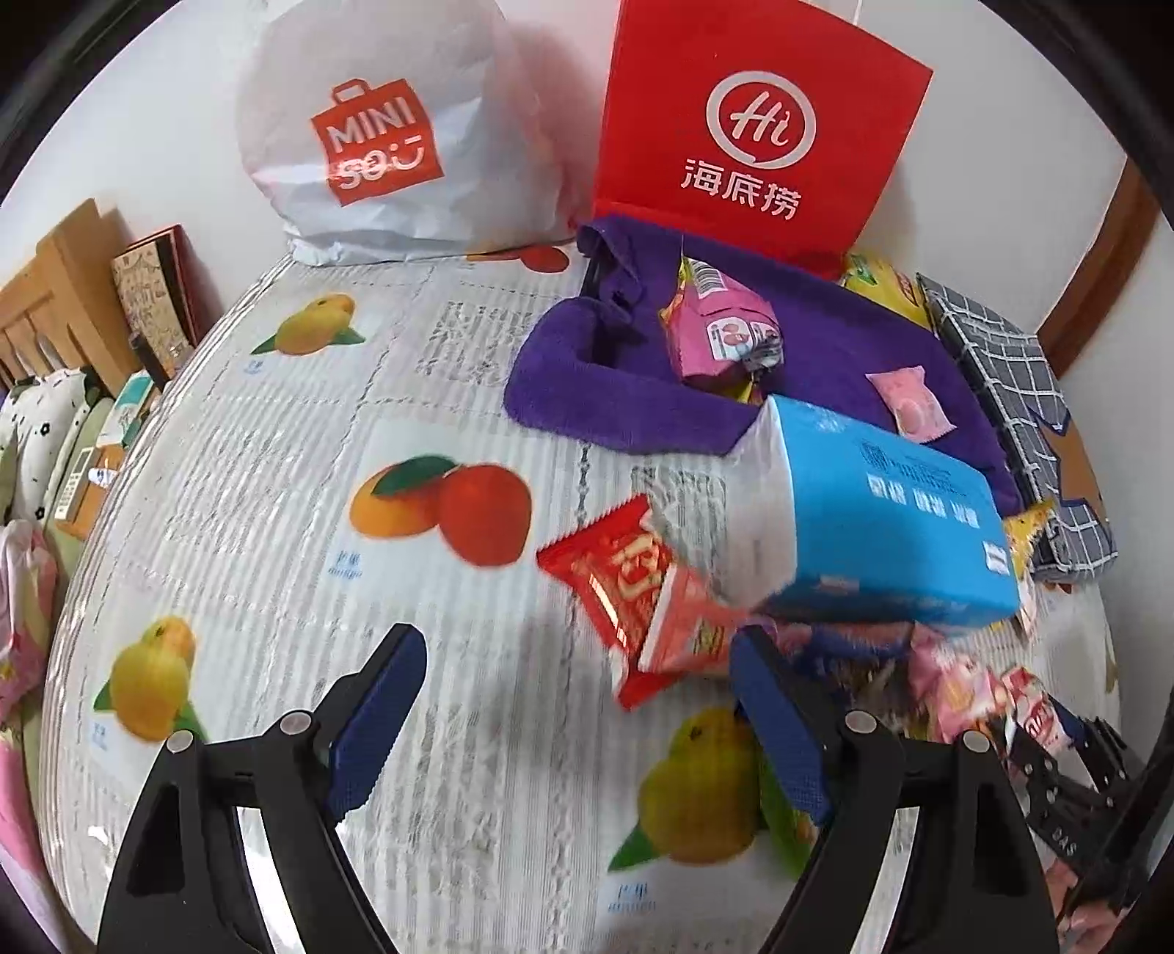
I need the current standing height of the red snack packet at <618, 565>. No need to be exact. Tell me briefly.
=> It stands 2 cm high.
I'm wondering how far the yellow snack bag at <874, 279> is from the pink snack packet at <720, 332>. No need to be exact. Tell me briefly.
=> I get 29 cm.
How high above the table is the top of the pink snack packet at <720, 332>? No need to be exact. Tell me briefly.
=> Its top is 6 cm up.
